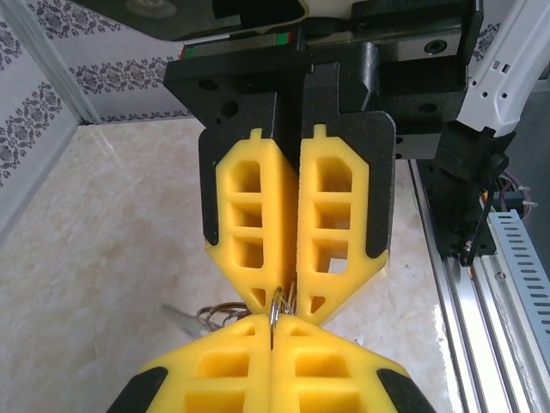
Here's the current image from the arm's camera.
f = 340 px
Q1. Depth to the surface at (101,132), please. Measure in m. No need to be exact. Tell me briefly.
A1. About 0.76 m.

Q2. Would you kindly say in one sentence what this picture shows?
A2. Two pairs of yellow gripper fingers meet tip to tip around a small metal ring above a pale marbled surface.

Q3. The surface at (451,335) vs the surface at (339,218), which is nearer the lens? Tell me briefly.
A3. It looks like the surface at (339,218) is nearer.

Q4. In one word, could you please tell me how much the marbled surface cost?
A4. Unknown.

Q5. In this image, which is closer: the surface at (402,114) or the flat grey blade at (176,314)? Tell me briefly.
A5. The surface at (402,114) sits closer.

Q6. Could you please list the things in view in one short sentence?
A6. There are yellow and black gripper fingers, some metal rings, a flat grey piece, a marbled surface, a patterned wall and a metal rail.

